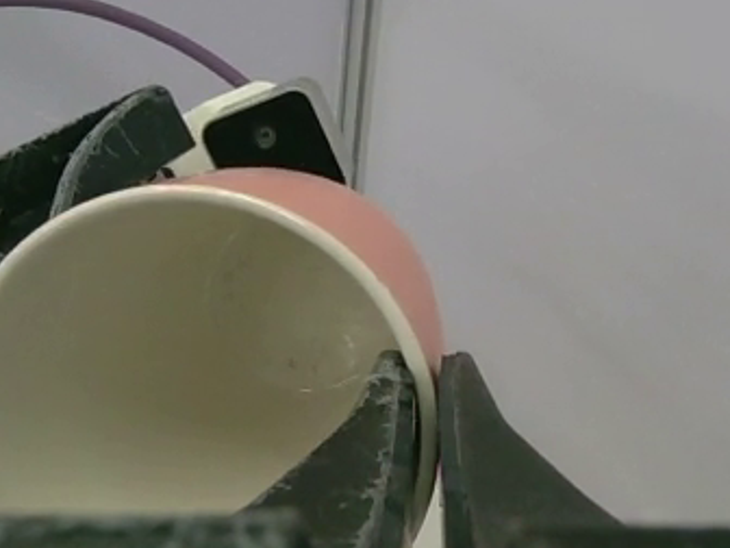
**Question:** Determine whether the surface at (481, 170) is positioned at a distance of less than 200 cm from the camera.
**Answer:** yes

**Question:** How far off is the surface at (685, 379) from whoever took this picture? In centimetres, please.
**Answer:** 58.5 cm

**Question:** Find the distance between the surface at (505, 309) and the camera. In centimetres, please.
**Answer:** 78.7 cm

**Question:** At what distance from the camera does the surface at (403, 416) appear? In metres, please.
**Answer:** 0.111 m

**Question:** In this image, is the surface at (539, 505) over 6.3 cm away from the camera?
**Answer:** yes

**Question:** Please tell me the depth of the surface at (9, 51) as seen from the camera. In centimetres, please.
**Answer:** 80.9 cm

